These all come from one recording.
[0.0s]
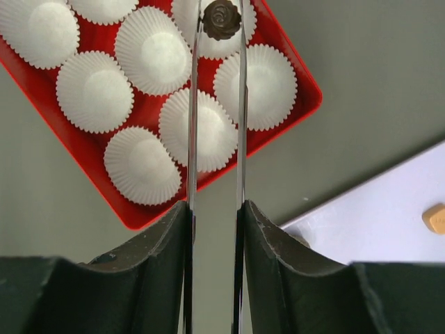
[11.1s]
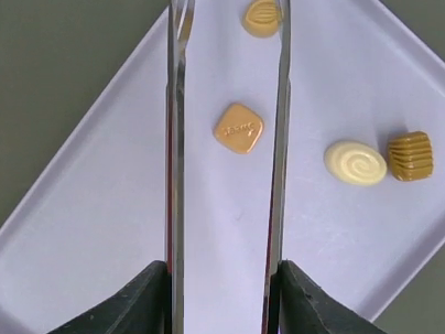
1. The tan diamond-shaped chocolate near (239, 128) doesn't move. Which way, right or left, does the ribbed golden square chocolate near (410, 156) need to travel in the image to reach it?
left
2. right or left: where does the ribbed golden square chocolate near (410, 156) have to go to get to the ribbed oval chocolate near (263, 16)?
left
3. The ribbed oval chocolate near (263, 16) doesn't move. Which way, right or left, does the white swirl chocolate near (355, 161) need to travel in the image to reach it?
left
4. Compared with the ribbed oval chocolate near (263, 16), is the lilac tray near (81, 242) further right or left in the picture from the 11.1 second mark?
left
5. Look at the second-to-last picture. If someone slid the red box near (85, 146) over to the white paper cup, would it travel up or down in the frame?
up
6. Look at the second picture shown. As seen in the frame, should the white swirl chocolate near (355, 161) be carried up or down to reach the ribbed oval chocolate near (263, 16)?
up
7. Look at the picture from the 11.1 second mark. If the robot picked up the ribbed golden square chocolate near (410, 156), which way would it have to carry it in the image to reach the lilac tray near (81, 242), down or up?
down
